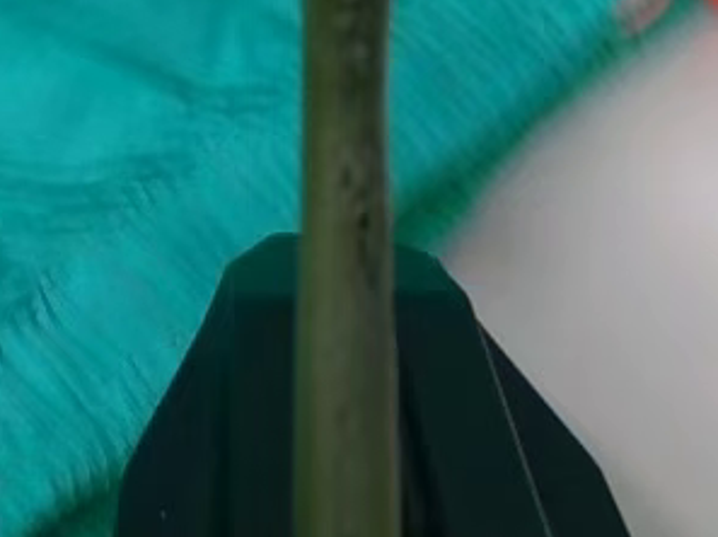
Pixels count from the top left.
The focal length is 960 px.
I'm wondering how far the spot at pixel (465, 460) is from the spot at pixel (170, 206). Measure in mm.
52 mm
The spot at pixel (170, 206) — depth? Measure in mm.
105 mm
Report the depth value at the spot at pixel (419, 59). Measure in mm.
105 mm
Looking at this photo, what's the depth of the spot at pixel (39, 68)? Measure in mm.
110 mm
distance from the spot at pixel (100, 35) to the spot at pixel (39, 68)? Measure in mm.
8 mm
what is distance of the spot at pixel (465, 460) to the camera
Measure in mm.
67 mm
